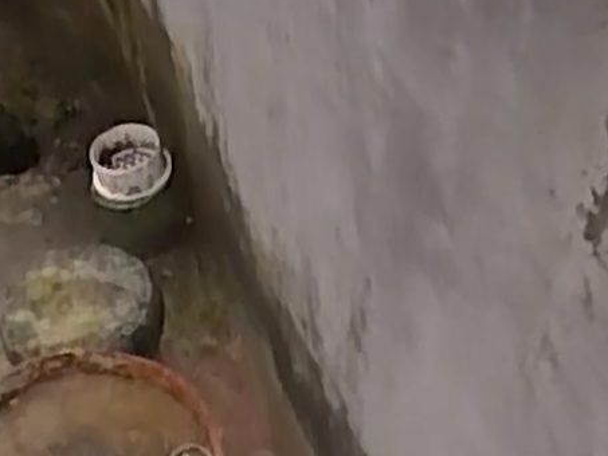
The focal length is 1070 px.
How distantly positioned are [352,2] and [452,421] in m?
0.315

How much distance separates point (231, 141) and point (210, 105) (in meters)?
0.054

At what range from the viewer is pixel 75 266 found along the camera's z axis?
4.199ft

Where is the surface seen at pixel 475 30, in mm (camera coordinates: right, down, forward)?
(89, -104, 564)

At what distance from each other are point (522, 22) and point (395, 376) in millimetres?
432

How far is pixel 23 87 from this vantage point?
1.723 m

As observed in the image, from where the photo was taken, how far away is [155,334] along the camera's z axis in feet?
4.027

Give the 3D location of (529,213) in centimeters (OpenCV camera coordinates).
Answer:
(11.9, -0.8, 57.7)

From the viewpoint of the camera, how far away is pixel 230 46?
3.516ft

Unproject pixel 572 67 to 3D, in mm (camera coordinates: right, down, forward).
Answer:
(122, -74, 496)

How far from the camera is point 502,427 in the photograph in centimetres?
71.8

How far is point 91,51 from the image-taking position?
69.48 inches

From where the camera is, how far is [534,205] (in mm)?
569

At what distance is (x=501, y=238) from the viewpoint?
61.9 cm

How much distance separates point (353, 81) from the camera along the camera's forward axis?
0.781 meters

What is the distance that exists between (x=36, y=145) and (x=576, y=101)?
4.322 feet
